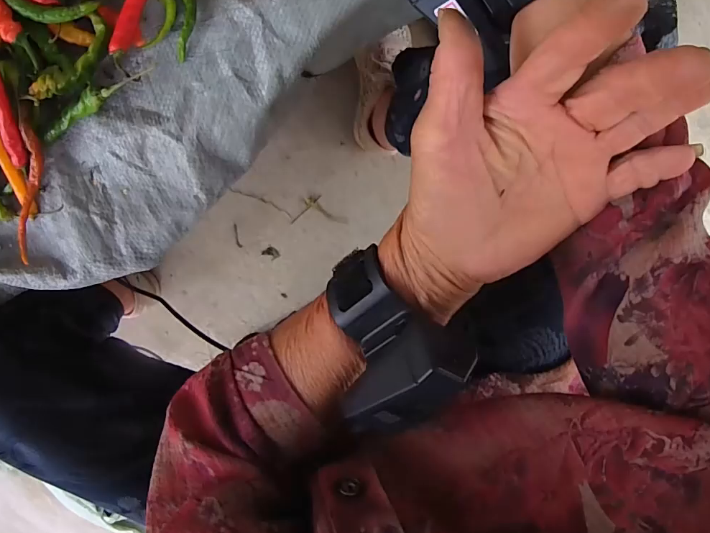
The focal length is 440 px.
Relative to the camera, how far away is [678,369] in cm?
14.4

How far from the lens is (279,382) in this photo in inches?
8.84

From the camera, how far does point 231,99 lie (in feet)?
0.807

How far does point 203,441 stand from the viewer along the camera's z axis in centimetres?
22.6

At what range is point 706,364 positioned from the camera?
0.440 feet

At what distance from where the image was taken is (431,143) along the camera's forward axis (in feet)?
0.550

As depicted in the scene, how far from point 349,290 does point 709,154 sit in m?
1.052

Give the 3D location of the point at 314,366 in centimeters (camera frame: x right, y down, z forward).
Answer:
(-2.2, 5.1, 22.1)

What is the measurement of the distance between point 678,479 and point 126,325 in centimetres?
74.5

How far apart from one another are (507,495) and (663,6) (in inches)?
31.51

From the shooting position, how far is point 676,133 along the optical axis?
0.167 metres

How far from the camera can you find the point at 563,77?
0.465ft

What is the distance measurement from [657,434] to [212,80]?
0.296m

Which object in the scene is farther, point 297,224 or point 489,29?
point 297,224

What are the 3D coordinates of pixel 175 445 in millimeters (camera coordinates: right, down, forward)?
(-111, 108, 235)

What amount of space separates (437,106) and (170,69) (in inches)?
7.18

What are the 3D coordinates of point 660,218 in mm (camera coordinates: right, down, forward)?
(137, -19, 165)

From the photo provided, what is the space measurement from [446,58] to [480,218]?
0.067 meters

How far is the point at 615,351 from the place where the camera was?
0.173 meters
